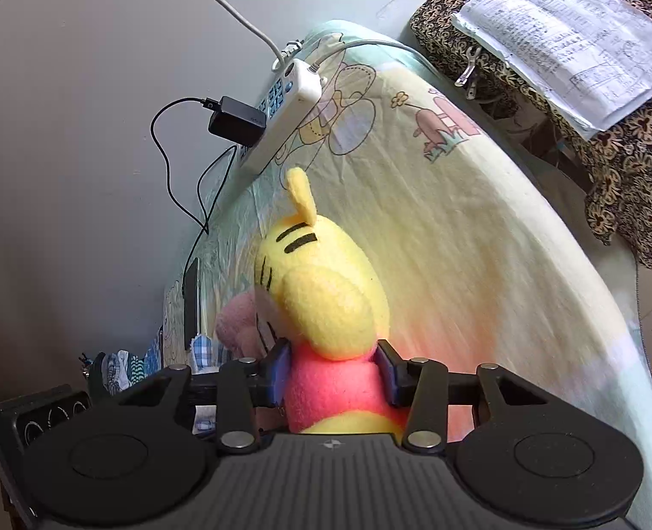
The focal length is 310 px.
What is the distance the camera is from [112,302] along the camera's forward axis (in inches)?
32.45

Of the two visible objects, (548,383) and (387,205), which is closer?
(548,383)

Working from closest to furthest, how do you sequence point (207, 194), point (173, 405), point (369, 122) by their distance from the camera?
point (173, 405)
point (369, 122)
point (207, 194)

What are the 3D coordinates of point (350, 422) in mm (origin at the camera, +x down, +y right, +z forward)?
(49, 7, 90)

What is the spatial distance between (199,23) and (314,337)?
1.756 feet

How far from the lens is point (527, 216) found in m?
0.149

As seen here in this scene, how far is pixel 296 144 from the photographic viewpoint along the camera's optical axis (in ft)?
1.219

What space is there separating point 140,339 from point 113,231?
1.787 ft

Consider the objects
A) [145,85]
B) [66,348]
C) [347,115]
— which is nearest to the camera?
[347,115]

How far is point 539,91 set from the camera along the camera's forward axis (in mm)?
245

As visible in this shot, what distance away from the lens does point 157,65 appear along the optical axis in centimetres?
41.0

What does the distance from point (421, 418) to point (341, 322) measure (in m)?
0.055

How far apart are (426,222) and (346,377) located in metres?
0.129

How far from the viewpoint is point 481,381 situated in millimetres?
77

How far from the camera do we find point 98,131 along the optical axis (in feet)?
1.500

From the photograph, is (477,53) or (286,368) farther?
(477,53)

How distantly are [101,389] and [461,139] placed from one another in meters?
1.142

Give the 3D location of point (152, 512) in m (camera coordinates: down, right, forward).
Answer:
(0.038, -0.027, 0.033)

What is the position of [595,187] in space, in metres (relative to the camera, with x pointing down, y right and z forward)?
(-0.089, 0.303, 0.255)

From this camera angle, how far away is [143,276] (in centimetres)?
78.7

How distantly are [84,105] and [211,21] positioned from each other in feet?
0.908

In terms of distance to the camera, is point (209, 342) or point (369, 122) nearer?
point (369, 122)

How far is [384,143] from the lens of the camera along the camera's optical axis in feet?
0.819
